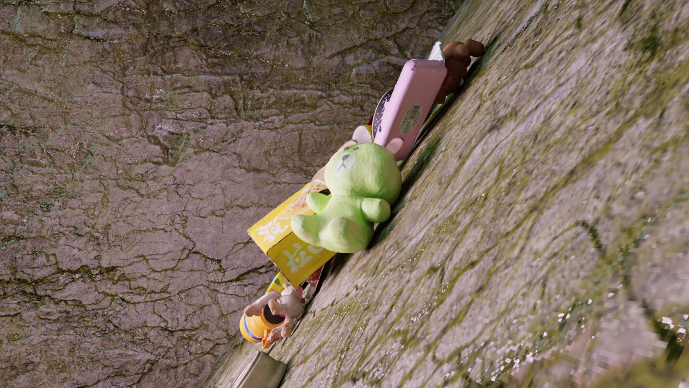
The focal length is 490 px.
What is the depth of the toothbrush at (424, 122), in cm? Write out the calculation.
Edges: (437, 103), (398, 164)
Physical size across the view: about 14.6 cm
Size in the image = sqrt((437 - 398)^2 + (164 - 103)^2) = 72 px
Distance from the camera = focal length * physical size / size in the image = 490 * 14.6 / 72 = 99.4 cm
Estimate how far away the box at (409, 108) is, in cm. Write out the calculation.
Edges: (439, 41), (389, 149)
Physical size across the view: about 20.6 cm
Size in the image = sqrt((439 - 389)^2 + (149 - 41)^2) = 119 px
Distance from the camera = focal length * physical size / size in the image = 490 * 20.6 / 119 = 84.8 cm
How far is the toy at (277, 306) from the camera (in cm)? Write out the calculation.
Edges: (247, 316), (301, 287)
Physical size across the view: about 10.6 cm
Size in the image = sqrt((301 - 247)^2 + (316 - 287)^2) = 61 px
Distance from the camera = focal length * physical size / size in the image = 490 * 10.6 / 61 = 85.1 cm
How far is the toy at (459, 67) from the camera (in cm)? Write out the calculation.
Edges: (479, 41), (435, 102)
Physical size across the view: about 13.1 cm
Size in the image = sqrt((479 - 435)^2 + (102 - 41)^2) = 75 px
Distance from the camera = focal length * physical size / size in the image = 490 * 13.1 / 75 = 85.6 cm
